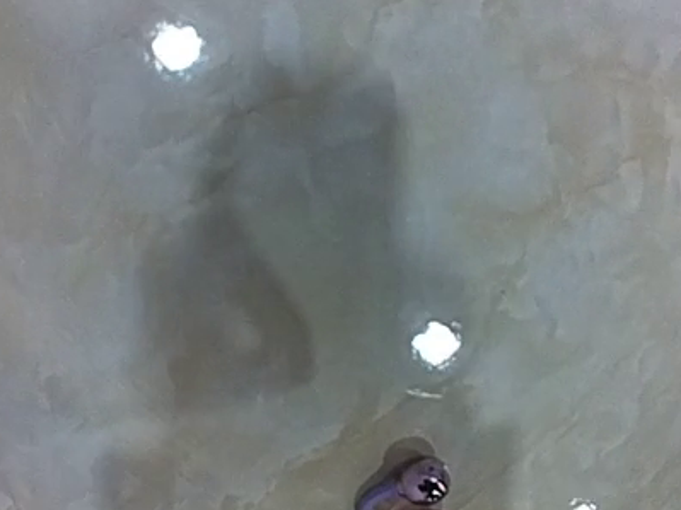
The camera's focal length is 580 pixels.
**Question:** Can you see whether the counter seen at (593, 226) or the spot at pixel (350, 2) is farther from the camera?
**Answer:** The counter seen at (593, 226)

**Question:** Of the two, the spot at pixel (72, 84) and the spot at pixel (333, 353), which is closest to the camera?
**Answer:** The spot at pixel (72, 84)

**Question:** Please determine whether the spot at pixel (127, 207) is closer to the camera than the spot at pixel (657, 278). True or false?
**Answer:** True

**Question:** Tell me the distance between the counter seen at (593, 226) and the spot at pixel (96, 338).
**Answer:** 11.9 centimeters

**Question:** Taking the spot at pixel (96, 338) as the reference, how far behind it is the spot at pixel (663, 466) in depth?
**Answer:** 4.1 centimeters

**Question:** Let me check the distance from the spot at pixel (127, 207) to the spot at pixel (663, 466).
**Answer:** 17.5 centimeters

